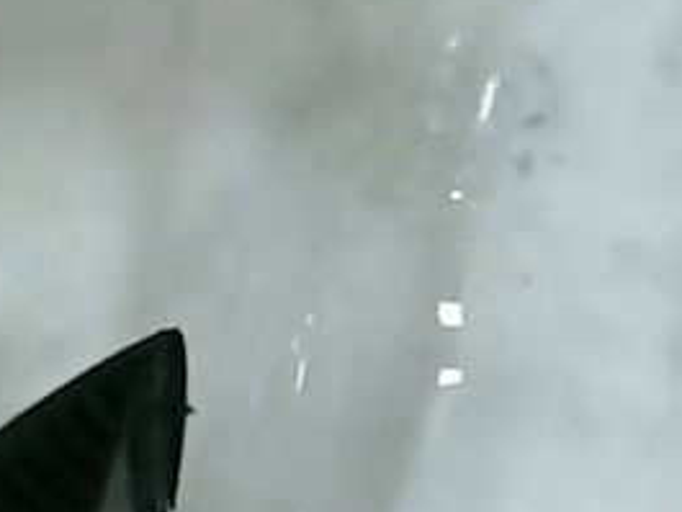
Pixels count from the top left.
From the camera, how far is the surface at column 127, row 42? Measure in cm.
Roughly 17.1 cm from the viewpoint.
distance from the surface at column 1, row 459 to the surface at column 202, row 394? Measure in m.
0.082 m or so.
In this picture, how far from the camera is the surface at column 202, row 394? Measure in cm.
It's about 19.1 cm away.
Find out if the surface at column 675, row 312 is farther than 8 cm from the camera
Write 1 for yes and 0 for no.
1
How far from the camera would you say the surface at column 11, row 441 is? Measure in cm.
11.3 cm or so.
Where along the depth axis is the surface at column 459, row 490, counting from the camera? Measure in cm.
It's 19.6 cm away.
